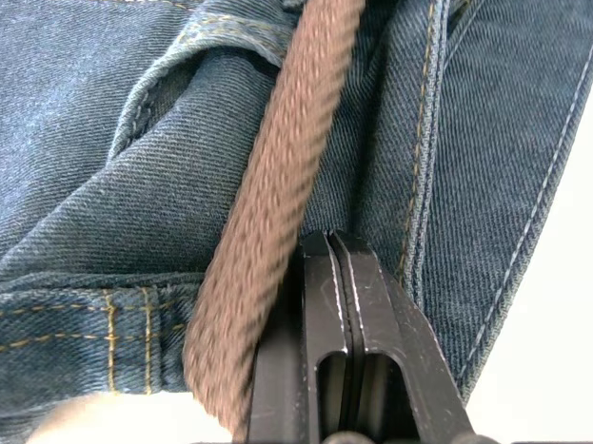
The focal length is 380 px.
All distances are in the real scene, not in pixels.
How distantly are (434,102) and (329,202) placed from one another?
1.46 inches

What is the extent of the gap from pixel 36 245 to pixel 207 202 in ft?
0.113

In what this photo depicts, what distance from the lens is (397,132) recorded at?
0.310 ft

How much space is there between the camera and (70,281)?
0.070 metres

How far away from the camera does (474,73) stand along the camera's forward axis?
0.112 m

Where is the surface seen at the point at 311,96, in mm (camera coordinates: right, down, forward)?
(3, -24, 71)

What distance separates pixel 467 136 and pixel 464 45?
1.25 inches

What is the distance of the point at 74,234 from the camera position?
0.244ft

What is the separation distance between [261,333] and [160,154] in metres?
0.048

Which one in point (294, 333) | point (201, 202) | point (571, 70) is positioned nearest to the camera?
point (294, 333)

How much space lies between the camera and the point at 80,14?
0.417 feet

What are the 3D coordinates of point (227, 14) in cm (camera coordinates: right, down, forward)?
(-1.8, -5.4, 9.7)

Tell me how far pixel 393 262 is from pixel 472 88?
6.1 centimetres

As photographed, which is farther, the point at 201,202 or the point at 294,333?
the point at 201,202

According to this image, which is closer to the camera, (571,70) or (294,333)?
(294,333)

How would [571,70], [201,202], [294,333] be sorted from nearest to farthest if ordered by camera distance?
[294,333] < [201,202] < [571,70]

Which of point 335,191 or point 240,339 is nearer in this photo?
point 240,339

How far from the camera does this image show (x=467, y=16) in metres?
0.118

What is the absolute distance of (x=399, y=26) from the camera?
0.317 feet

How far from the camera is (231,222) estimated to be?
2.89 inches

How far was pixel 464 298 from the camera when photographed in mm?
92

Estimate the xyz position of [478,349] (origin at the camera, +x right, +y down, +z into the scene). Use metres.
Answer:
(0.044, 0.031, 0.091)

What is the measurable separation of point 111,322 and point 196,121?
4.8 centimetres
